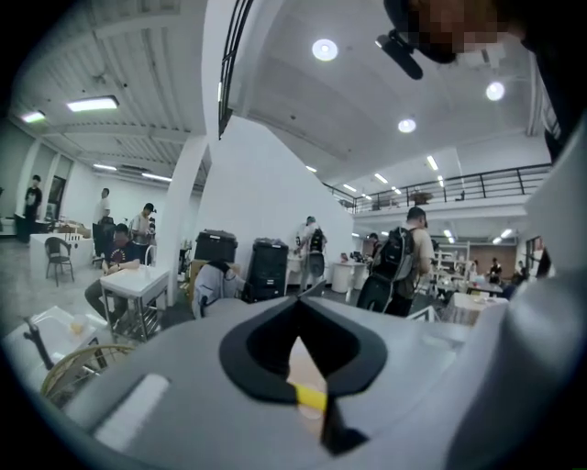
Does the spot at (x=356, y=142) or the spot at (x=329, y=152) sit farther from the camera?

spot at (x=329, y=152)

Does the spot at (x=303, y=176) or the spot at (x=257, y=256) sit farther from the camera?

spot at (x=303, y=176)

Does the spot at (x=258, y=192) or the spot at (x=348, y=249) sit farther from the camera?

spot at (x=348, y=249)

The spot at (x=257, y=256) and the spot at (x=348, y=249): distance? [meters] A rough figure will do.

3.0

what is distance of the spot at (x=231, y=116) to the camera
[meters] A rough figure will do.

2.4

